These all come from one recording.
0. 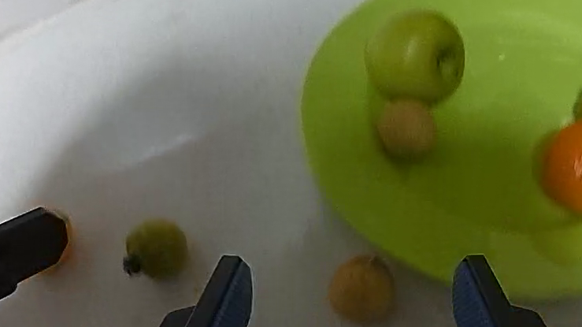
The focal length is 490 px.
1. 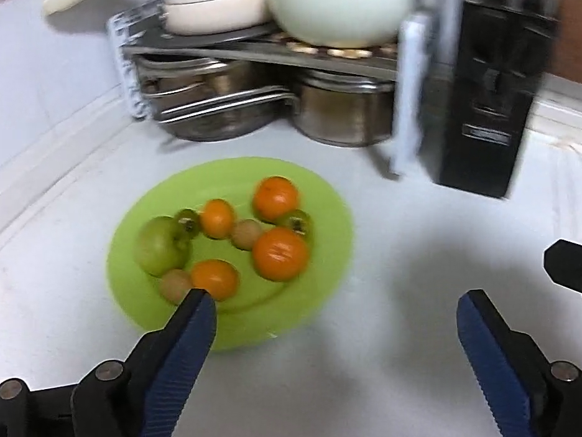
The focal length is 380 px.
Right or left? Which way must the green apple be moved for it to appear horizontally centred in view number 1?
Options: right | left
right
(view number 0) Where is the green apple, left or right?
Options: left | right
right
